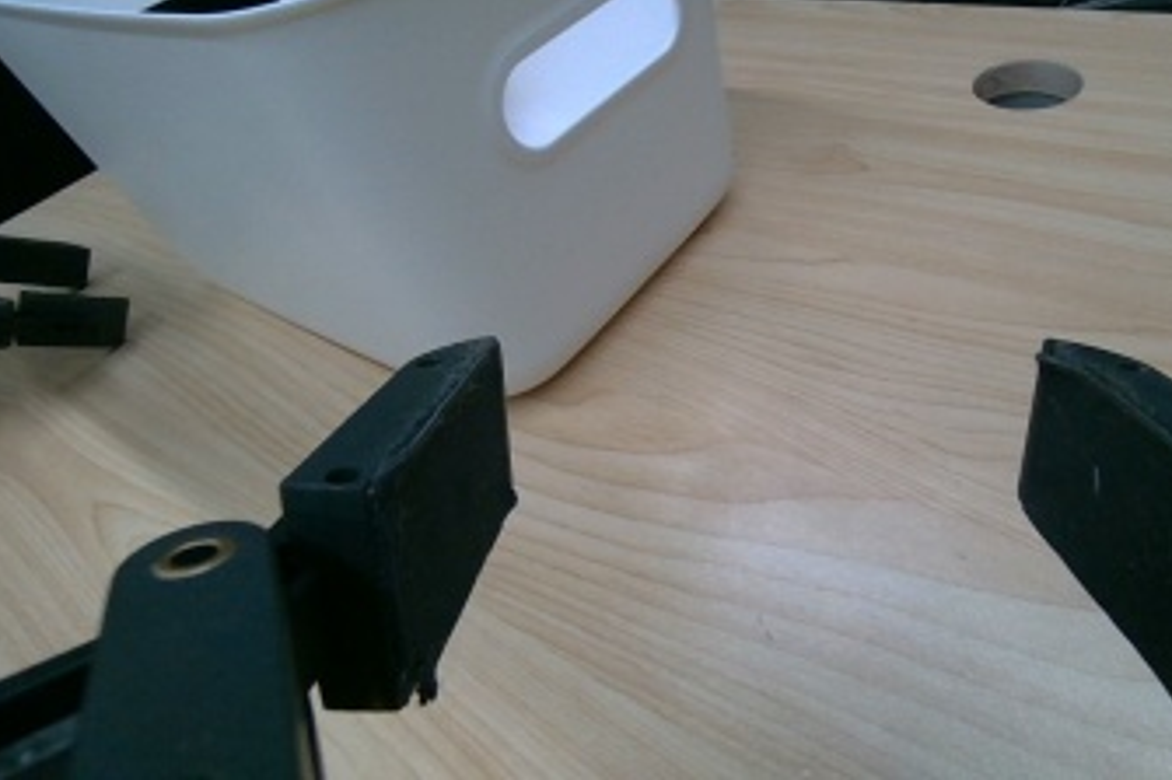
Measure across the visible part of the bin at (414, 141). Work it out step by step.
True size ≈ 25.1 cm
Edges: (99, 166), (729, 166)
Apparent size = 729 - 99 = 630 px
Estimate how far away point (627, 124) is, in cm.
25.9
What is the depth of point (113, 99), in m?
0.243
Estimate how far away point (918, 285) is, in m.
0.286
